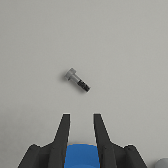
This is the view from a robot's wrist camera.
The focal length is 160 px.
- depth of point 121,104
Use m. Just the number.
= 0.299
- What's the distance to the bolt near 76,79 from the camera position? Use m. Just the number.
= 0.290
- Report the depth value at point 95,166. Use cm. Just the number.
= 29.4
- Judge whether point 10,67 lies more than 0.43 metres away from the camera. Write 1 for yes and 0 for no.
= 0
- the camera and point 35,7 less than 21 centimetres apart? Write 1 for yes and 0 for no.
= 0
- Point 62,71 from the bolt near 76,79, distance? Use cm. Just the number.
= 3.9
